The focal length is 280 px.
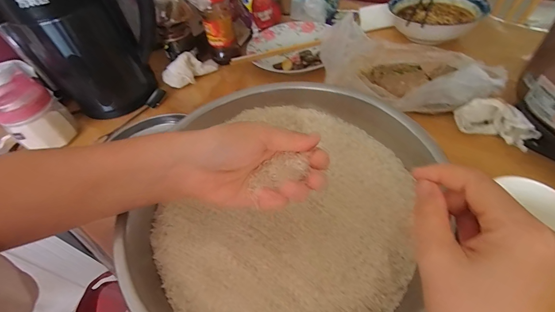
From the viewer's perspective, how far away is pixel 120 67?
0.521m

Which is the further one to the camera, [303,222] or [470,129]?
[470,129]

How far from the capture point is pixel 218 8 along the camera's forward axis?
51.6 centimetres

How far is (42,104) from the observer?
432mm

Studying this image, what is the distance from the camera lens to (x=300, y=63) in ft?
1.789

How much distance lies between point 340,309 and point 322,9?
641mm

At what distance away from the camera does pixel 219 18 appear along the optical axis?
0.527 metres

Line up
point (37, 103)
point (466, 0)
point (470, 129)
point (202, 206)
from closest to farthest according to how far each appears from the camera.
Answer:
1. point (202, 206)
2. point (470, 129)
3. point (37, 103)
4. point (466, 0)

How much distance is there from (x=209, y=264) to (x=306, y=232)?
0.316ft

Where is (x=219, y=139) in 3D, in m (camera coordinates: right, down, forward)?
(-0.045, -0.013, 0.214)

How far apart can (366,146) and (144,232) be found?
247mm

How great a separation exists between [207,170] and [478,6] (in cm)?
64.1

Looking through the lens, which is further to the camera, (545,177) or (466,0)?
(466,0)

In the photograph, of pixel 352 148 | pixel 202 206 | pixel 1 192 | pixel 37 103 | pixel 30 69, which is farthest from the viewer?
pixel 30 69

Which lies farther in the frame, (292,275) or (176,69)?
(176,69)

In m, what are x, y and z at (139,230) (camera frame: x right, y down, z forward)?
(-0.125, 0.068, 0.249)

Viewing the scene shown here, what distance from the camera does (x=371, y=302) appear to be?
0.210 metres

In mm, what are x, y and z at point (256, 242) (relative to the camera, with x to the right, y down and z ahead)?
(-19, 80, 255)

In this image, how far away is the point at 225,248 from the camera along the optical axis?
9.56 inches

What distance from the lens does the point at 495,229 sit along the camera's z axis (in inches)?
5.89

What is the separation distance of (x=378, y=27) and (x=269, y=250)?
559 millimetres

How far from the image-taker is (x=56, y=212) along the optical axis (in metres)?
0.216

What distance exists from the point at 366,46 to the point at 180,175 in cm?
41.8
